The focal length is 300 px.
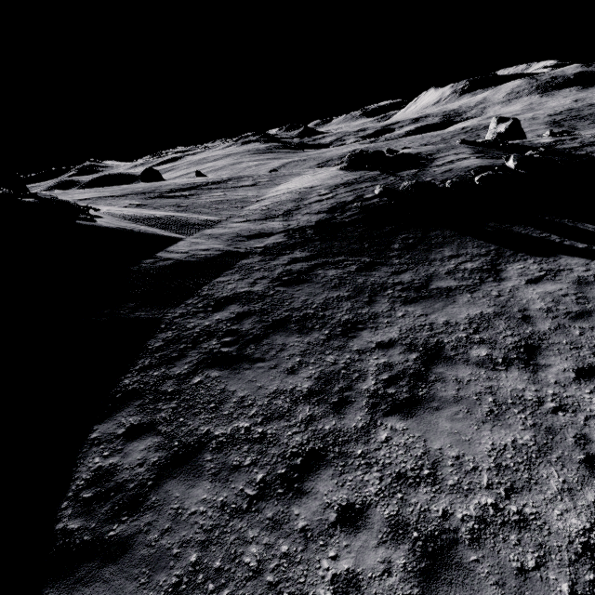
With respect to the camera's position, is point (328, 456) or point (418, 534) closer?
point (418, 534)

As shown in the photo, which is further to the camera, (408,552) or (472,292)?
(472,292)

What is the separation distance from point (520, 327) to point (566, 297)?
2218mm

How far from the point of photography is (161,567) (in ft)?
13.1

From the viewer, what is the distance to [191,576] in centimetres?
392

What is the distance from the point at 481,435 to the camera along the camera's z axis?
17.6 ft

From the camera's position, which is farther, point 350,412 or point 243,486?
point 350,412

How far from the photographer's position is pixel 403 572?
12.7 feet

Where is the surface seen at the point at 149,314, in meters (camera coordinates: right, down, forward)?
(-4.48, 0.52, 8.98)

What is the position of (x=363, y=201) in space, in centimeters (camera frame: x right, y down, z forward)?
(375, -550, 1702)

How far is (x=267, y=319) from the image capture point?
882cm

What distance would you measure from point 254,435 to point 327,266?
24.6ft

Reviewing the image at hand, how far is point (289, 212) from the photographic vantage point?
17922 millimetres

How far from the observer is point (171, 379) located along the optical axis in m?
6.84

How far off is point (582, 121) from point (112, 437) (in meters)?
90.1

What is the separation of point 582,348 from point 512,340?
1.35 meters

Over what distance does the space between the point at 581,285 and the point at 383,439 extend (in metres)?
8.28

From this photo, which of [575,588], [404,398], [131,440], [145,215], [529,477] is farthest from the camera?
[145,215]

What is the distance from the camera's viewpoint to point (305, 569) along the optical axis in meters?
3.96

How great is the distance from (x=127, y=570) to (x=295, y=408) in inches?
133

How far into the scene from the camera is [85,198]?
24422 millimetres

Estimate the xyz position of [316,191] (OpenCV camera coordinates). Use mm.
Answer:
(1281, -7156, 20000)

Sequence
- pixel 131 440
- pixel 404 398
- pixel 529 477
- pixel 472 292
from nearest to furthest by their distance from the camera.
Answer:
pixel 529 477
pixel 131 440
pixel 404 398
pixel 472 292
